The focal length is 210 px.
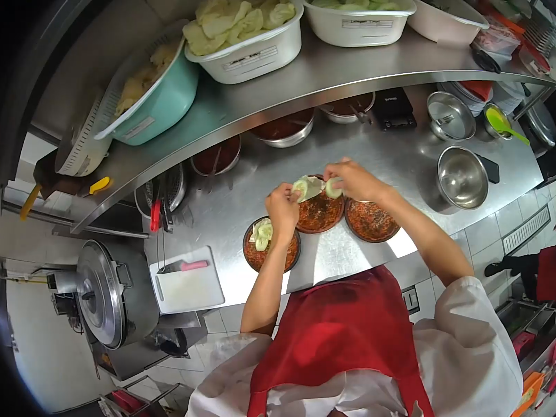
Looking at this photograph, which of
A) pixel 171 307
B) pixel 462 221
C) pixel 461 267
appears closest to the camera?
pixel 461 267

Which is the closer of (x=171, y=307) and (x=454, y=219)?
(x=454, y=219)

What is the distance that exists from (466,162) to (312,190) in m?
0.501

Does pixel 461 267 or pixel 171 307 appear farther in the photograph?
pixel 171 307

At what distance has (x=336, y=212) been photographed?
0.584 meters

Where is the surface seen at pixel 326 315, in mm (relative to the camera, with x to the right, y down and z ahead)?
(75, 174, 310)

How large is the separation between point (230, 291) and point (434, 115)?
901mm

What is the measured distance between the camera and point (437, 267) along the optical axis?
0.988ft

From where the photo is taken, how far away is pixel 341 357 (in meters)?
0.194

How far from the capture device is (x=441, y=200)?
560 mm

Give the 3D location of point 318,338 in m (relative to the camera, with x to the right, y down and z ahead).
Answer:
(0.050, 0.178, 0.249)

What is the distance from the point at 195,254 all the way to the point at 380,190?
0.612 meters

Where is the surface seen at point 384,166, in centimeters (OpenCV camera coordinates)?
(32.9, -13.4, 60.1)

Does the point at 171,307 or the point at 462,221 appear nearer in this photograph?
the point at 462,221

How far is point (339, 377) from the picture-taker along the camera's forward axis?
0.166 metres

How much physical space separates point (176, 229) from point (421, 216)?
2.539 feet

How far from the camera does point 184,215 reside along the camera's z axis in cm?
74.3

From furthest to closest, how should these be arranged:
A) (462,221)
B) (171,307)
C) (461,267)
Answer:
1. (171,307)
2. (462,221)
3. (461,267)

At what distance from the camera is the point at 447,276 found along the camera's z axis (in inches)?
11.54

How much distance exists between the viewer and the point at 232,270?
655 mm

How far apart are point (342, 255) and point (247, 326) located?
1.086ft

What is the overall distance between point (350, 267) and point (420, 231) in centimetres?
28.3

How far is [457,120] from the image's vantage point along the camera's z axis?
1.697 ft
